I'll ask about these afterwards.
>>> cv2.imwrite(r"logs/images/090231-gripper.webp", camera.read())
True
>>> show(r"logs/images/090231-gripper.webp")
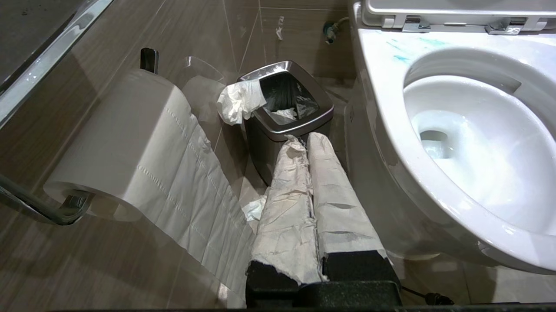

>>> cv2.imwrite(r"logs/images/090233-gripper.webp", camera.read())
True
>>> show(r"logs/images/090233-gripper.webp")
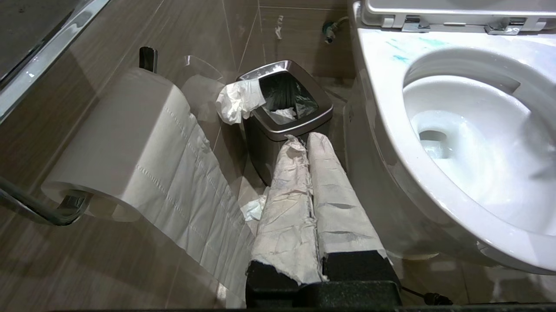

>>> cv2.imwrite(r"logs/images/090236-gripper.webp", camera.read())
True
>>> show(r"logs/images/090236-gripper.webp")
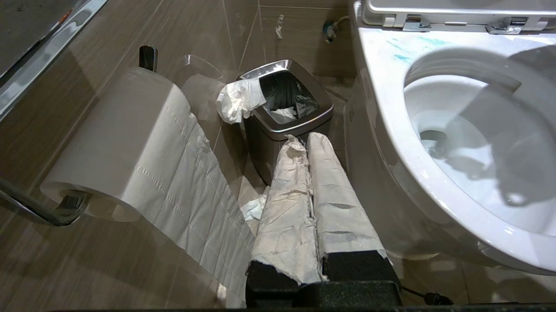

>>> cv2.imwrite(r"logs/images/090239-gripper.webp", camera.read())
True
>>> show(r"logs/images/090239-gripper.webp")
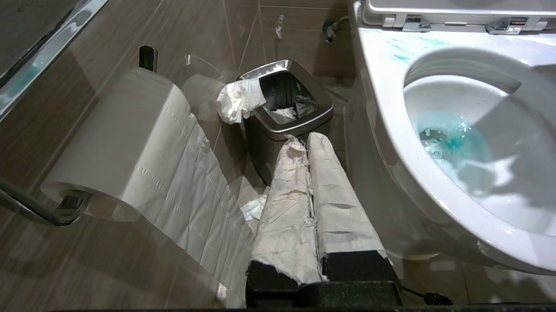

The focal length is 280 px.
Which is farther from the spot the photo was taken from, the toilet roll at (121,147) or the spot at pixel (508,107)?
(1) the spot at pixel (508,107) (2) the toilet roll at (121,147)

1

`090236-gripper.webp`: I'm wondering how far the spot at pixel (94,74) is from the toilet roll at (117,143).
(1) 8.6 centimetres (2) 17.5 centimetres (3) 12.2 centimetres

3

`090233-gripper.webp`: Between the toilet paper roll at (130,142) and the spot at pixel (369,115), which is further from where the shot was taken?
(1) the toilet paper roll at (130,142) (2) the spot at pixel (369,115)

2

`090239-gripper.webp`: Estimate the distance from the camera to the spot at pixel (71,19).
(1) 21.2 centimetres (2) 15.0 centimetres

1

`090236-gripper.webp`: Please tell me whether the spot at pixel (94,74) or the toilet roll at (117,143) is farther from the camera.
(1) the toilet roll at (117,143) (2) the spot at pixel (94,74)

2

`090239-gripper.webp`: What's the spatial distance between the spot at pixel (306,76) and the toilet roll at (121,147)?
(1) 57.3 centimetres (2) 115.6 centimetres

1

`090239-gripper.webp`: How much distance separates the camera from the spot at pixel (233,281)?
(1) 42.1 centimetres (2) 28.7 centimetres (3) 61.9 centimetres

1

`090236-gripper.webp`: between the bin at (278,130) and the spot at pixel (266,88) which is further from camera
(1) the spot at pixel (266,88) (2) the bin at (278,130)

1

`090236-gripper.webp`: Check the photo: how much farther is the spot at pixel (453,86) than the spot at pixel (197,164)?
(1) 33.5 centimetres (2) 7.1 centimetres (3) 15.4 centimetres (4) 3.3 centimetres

1

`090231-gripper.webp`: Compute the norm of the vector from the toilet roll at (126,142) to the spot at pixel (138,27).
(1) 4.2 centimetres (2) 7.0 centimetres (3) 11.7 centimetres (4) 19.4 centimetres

4

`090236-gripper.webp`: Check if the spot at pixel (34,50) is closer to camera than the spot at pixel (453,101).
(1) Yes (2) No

1

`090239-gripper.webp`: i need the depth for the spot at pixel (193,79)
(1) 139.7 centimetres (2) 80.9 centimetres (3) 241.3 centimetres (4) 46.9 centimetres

4

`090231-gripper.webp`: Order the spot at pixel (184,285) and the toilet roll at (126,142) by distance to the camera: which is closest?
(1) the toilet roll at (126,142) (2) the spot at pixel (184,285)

1

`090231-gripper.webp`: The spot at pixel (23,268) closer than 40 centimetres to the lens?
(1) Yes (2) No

1

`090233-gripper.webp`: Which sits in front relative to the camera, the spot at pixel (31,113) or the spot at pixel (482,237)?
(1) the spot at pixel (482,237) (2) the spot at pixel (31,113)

2

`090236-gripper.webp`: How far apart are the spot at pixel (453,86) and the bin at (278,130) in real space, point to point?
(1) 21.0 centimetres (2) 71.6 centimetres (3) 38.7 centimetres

3

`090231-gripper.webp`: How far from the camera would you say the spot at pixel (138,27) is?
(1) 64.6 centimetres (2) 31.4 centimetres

2

